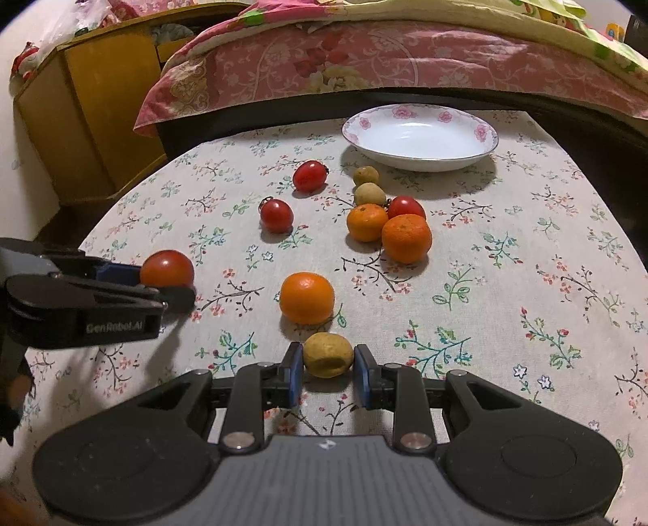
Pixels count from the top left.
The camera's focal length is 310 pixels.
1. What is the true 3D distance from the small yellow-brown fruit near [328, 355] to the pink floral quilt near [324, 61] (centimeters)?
41 centimeters
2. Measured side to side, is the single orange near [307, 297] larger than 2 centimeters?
Yes
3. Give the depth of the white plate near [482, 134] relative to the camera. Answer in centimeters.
30 centimeters
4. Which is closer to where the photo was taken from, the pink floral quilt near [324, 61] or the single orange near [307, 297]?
The single orange
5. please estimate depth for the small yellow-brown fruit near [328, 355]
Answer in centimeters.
14 centimeters
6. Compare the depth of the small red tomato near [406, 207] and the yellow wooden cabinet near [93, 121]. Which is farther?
The yellow wooden cabinet
